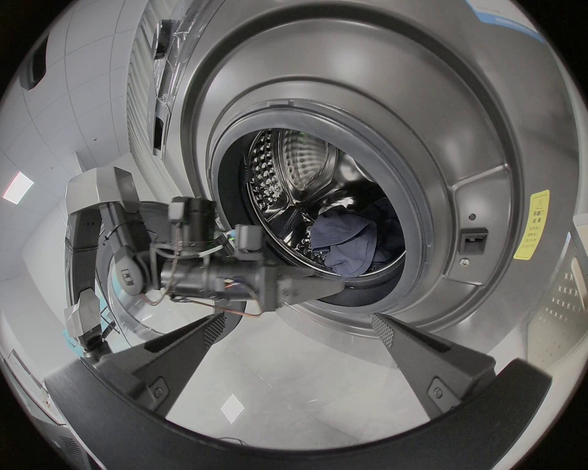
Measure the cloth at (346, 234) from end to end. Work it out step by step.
Physical size ≈ 12.1 cm
Endpoints: (330, 267), (356, 215)
Apparent size = √((356 - 330)² + (267 - 215)²) = 58 px
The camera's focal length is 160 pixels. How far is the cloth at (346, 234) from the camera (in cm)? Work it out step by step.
Distance = focal length × physical size / apparent size = 160 × 12.1 / 58 = 33.4 cm
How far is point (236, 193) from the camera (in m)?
0.280
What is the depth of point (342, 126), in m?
0.090
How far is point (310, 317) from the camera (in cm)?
36.0
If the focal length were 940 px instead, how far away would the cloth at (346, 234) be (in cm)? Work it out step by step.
Distance = focal length × physical size / apparent size = 940 × 12.1 / 58 = 196.1 cm
